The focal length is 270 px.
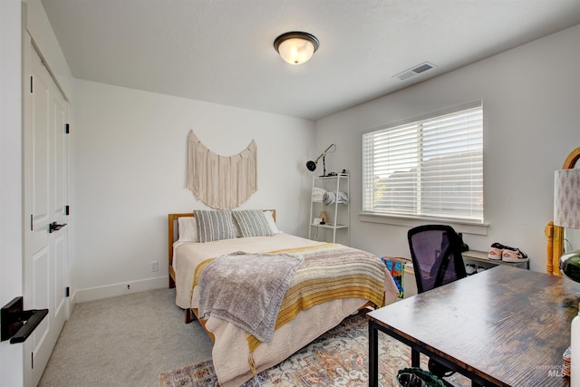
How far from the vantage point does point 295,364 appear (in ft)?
6.13

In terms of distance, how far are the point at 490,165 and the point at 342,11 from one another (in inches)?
76.8

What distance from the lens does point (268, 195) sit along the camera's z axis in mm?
4348

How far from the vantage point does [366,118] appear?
12.6ft

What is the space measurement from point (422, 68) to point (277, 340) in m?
2.85

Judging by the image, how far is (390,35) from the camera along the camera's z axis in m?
2.18

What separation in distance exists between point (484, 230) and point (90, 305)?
410 cm

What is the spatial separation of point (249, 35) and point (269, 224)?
240cm

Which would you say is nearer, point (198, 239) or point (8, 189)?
point (8, 189)

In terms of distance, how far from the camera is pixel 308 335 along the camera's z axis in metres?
1.93

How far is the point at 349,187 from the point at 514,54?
2.36m

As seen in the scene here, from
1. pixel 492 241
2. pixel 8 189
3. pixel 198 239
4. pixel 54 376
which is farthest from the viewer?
pixel 198 239

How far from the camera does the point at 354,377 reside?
1.74 m

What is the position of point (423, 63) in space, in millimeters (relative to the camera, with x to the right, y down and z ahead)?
(1322, -1282, 2664)

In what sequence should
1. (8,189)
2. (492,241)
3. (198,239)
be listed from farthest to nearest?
(198,239) → (492,241) → (8,189)

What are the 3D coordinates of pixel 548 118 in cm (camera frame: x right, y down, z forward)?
(211, -61, 220)

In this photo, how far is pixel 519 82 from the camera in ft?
7.75

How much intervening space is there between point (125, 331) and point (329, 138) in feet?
12.1

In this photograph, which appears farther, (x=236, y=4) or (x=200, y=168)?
(x=200, y=168)

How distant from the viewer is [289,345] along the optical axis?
1.83 m

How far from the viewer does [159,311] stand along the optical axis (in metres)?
2.77

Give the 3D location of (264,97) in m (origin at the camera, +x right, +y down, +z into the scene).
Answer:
(-0.35, -1.29, 3.62)

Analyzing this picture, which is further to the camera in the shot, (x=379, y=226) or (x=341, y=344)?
(x=379, y=226)
